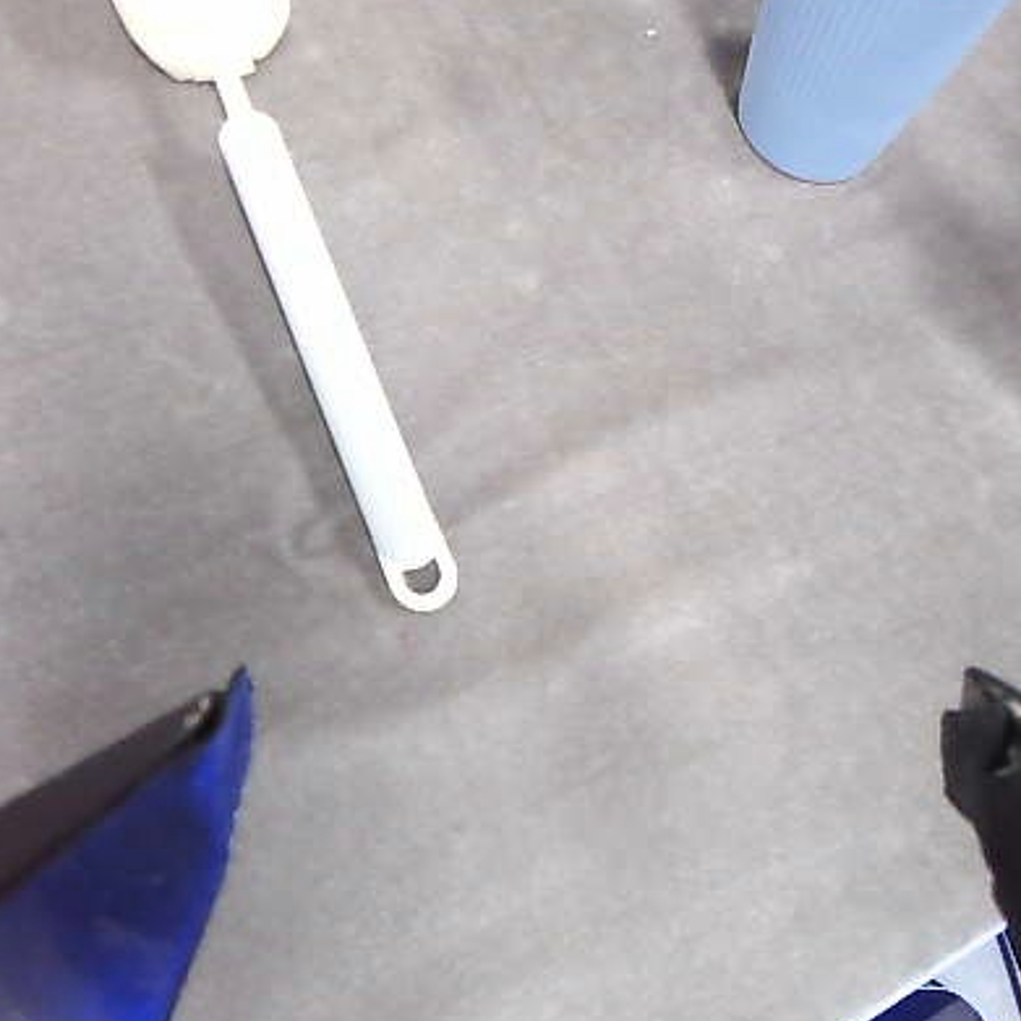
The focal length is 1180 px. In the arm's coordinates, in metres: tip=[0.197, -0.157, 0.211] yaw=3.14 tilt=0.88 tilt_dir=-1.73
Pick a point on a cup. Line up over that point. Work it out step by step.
Cup: pixel (899, 9)
Spot straight below the gripper: (464, 980)
Gap right in the picture ≈ 0.104 m
Gap up in the picture ≈ 0.249 m
Picture right, in the arm's axes = (cos(yaw), sin(yaw)) = (cos(3.14), sin(3.14)) = (-1.000, 0.002)
Picture up, in the arm's axes = (-sin(yaw), cos(yaw)) = (-0.002, -1.000)
Move = gap right × picture right + gap up × picture up = 0.104 × (-1.000, 0.002) + 0.249 × (-0.002, -1.000) = (-0.104, -0.249) m
Target = tip + move = (0.197, -0.157) + (-0.104, -0.249) = (0.093, -0.406) m
Length of the move = √((-0.104)² + (-0.249)²) = 0.270 m
Already lined up (within 0.02 m)? 0.270 ≥ 0.02, so no
